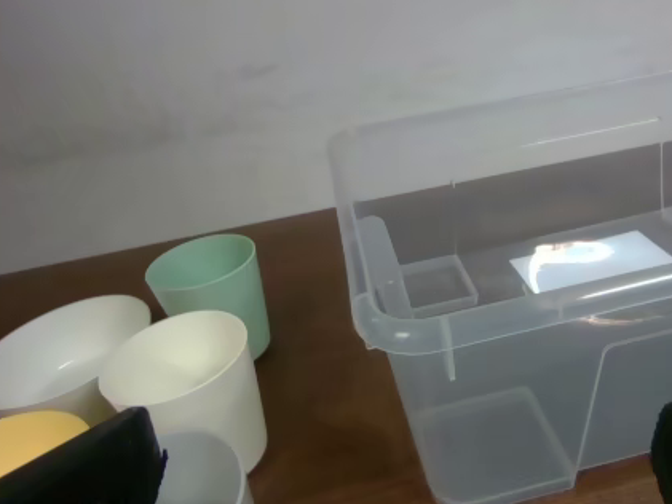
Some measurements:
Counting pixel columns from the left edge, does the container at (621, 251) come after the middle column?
yes
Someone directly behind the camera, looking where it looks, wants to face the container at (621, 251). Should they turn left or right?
right
